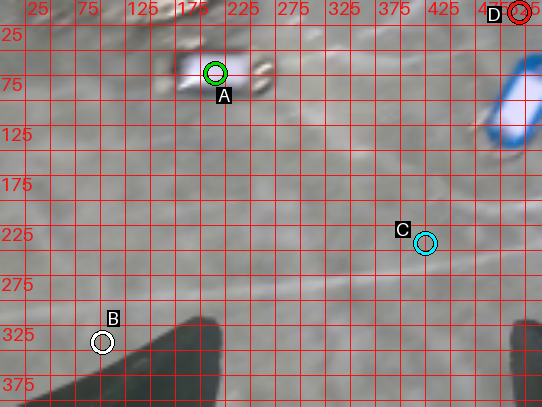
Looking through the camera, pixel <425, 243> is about 12 in away.
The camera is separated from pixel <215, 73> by 13 in.
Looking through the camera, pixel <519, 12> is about 12 in away.
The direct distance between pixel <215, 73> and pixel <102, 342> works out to 5 in.
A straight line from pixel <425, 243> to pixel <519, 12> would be 5 in long.
